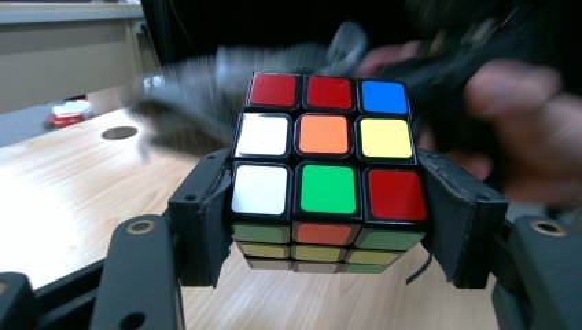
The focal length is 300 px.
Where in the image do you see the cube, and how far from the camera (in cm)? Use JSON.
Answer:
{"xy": [328, 171], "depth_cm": 8.9}

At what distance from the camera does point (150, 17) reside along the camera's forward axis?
1392 mm

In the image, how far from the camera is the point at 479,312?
224 millimetres

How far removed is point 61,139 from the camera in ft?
1.375

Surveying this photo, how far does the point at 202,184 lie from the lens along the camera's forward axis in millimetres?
79

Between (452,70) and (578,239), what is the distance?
10.2cm

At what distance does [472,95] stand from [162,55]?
5.168 ft

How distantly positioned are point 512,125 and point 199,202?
0.514 ft

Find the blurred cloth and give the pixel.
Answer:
(227, 83)

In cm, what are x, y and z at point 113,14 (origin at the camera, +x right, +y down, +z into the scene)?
(-91.4, -77.6, 152.2)

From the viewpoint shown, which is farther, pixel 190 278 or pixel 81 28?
pixel 81 28

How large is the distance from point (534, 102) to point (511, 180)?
0.209 feet

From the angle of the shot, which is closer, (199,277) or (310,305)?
(199,277)

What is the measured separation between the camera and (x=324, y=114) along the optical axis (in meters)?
0.099

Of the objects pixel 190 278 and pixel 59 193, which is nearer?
pixel 190 278

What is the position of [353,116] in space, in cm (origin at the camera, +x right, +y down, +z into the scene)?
(2.1, -1.6, 9.9)

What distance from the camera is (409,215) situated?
0.269 feet

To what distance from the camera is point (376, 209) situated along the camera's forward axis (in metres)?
0.083

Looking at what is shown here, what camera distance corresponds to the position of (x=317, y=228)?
84mm
